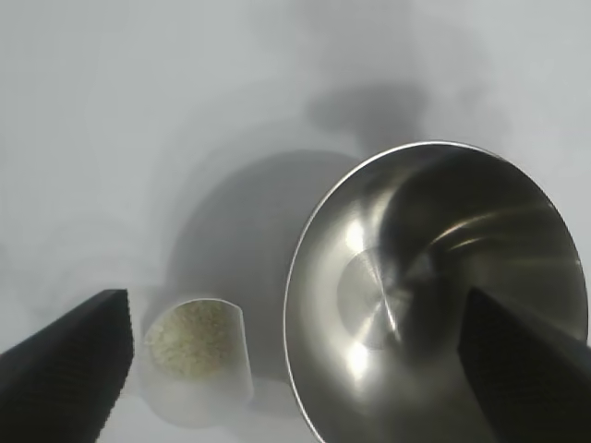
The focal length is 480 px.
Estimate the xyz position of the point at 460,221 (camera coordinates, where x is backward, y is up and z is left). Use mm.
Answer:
(-349, -9, -116)

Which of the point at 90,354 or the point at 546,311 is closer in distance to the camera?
the point at 90,354

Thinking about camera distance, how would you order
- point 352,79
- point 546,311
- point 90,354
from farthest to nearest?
point 352,79 → point 546,311 → point 90,354

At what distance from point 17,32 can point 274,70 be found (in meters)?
0.183

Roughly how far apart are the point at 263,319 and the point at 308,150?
0.136 m

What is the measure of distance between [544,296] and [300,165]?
0.644 feet

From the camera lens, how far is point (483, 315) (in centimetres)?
11.1

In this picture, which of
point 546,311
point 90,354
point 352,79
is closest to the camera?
point 90,354

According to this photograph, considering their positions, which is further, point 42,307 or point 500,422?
point 42,307

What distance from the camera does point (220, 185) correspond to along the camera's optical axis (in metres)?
0.362

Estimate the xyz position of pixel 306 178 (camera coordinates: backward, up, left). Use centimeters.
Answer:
(-37.8, 2.4, -0.4)

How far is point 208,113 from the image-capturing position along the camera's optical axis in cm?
36.7

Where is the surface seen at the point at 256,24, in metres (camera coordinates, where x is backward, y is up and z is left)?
(-0.386, 0.149, 0.036)

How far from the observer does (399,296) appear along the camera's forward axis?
37.3cm

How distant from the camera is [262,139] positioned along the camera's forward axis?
376mm

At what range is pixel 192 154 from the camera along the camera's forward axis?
36.0 centimetres

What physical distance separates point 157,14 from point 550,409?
36.6 cm

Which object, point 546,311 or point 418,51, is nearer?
point 546,311

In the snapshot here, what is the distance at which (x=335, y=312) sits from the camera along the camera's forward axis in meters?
0.365

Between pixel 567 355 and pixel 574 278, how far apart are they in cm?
25.8

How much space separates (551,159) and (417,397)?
23.9 cm

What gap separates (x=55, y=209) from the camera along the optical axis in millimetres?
330

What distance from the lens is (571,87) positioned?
43.9 cm
